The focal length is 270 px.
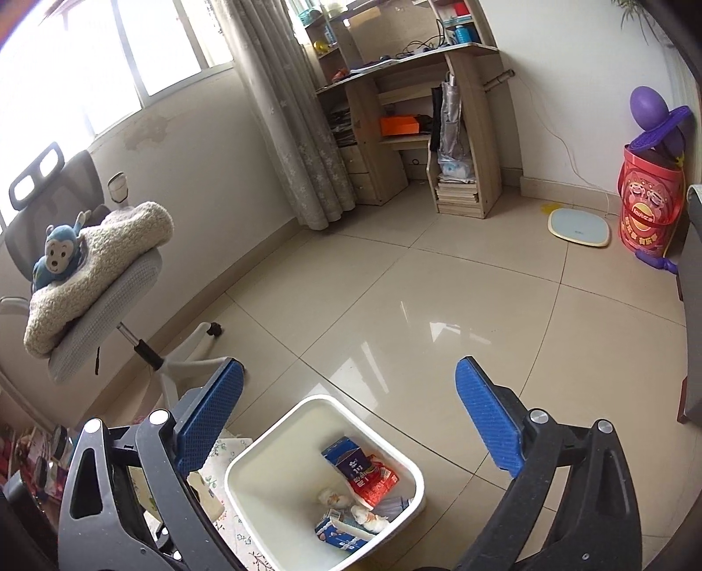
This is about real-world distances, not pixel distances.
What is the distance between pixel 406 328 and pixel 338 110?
3.922ft

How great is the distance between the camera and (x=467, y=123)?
30.96 inches

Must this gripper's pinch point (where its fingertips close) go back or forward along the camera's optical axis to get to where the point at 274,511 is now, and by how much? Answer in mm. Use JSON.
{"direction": "forward", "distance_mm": 188}

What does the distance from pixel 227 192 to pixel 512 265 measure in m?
1.326

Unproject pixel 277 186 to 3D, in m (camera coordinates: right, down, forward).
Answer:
(-0.411, -0.568, 1.413)

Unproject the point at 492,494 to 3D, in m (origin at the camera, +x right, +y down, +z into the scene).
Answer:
(0.275, 0.403, 0.356)

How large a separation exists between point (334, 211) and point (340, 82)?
664 millimetres

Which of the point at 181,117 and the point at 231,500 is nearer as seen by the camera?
the point at 231,500

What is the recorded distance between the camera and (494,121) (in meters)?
0.959

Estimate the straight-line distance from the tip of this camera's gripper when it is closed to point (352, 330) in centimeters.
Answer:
71.3

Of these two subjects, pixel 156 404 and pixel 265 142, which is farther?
pixel 265 142

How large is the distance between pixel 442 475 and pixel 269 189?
4.838ft

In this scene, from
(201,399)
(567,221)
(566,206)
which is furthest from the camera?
(566,206)

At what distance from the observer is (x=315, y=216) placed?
1323mm

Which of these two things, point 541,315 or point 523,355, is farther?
point 541,315

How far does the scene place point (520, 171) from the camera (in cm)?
104.7

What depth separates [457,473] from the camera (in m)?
0.421

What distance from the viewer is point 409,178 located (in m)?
1.589

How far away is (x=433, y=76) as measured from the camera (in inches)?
38.14

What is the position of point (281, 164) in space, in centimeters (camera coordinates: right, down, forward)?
(-34.1, -59.6, 119.4)

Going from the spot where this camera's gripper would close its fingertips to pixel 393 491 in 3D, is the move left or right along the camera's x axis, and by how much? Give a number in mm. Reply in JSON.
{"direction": "right", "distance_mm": 79}

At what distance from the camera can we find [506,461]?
0.061 metres

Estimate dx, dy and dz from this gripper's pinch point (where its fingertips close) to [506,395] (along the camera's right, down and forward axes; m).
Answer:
(0.053, 0.001, -0.051)

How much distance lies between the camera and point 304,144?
44.53 inches

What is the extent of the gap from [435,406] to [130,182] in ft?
4.841

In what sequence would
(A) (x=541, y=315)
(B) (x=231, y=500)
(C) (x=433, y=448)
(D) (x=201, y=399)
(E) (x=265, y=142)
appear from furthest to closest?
(E) (x=265, y=142), (A) (x=541, y=315), (C) (x=433, y=448), (B) (x=231, y=500), (D) (x=201, y=399)

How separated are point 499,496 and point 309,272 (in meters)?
1.066
